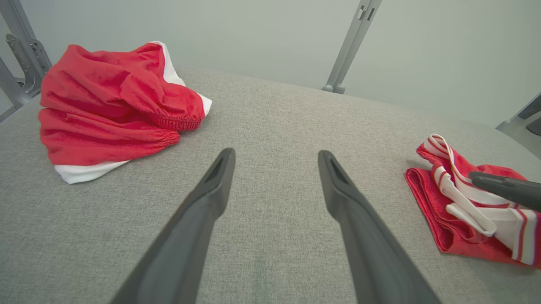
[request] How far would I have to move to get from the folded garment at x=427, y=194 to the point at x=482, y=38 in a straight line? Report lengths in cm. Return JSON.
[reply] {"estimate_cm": 80.0}
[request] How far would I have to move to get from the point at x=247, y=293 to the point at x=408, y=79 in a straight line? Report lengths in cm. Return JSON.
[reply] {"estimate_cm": 88.7}
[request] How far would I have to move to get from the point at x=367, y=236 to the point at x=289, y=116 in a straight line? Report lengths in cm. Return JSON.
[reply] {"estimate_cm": 27.4}
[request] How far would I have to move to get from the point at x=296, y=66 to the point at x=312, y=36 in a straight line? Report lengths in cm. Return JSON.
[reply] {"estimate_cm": 10.6}
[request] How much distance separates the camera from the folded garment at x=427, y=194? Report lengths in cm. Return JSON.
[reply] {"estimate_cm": 24.9}
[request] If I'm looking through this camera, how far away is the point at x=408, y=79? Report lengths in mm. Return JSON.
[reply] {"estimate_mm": 761}
